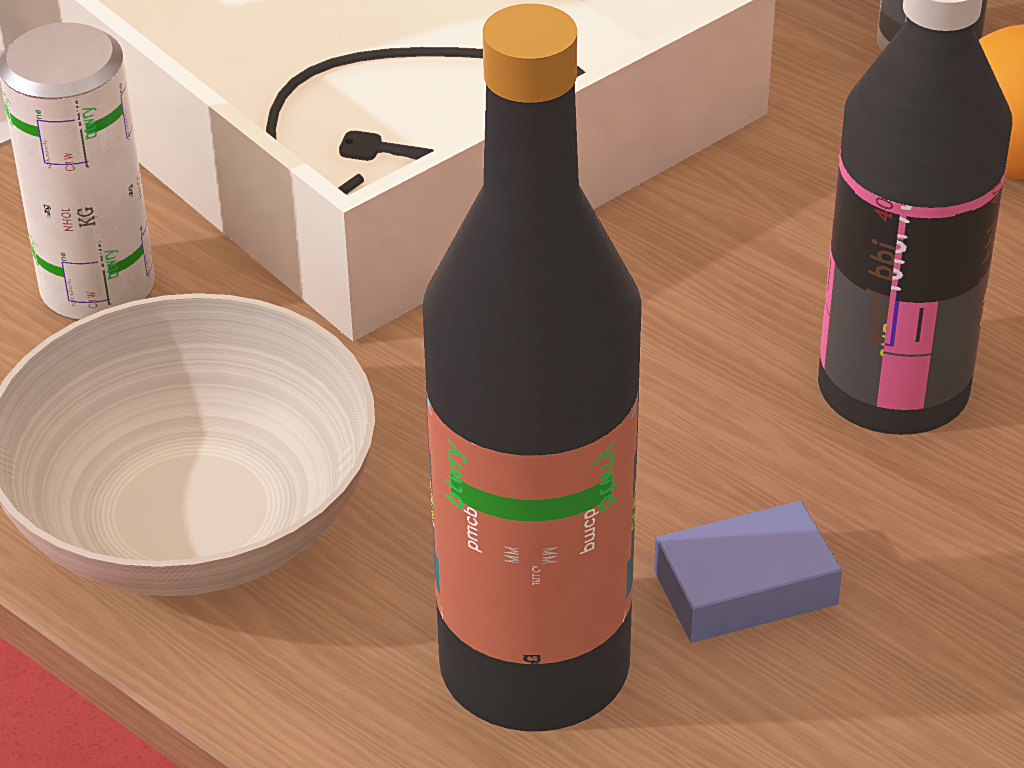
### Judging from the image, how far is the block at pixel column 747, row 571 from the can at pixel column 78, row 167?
~13.3 in

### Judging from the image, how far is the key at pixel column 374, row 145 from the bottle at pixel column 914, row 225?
~12.7 in

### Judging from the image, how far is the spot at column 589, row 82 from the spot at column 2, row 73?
~10.4 in

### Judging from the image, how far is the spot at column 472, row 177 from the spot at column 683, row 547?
~8.4 in

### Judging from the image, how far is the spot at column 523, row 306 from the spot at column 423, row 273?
~12.2 in

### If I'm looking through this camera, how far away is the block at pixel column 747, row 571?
~39.3 in

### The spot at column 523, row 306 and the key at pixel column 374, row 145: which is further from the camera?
the key at pixel column 374, row 145

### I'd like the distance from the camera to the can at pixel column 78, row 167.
~42.5 in

